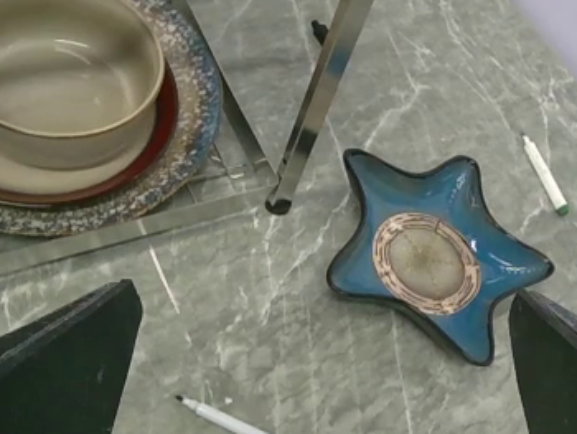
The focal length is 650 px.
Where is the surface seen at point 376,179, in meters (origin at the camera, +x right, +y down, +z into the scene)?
(0.081, -0.035, 0.586)

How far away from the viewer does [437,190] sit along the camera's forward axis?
60.9cm

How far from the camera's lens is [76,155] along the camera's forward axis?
18.31 inches

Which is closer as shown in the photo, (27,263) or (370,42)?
(27,263)

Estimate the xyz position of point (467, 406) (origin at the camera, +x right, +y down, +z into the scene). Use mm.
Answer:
(146, 154, 512)

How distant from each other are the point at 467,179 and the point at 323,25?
24.7 centimetres

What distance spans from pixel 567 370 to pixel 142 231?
1.447 feet

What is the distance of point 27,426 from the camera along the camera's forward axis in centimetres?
10.4

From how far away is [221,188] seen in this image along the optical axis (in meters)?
0.561

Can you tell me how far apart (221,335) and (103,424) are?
0.365 metres

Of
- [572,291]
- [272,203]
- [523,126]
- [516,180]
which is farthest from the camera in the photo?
[523,126]

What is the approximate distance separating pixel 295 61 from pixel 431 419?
39.3 centimetres

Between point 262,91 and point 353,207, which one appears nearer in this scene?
point 353,207

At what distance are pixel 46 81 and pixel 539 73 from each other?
59.4cm

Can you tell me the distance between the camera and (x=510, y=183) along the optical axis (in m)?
0.674

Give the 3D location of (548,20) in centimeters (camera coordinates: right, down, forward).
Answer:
(37.3, -28.2, 89.6)

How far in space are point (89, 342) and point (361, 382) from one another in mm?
400

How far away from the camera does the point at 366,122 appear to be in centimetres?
66.9

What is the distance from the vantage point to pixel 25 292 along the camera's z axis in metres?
0.476

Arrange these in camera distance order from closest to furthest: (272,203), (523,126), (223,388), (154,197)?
(223,388)
(154,197)
(272,203)
(523,126)

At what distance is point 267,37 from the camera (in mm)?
703

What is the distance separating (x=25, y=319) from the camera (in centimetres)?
46.6

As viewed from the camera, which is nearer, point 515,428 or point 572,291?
point 515,428
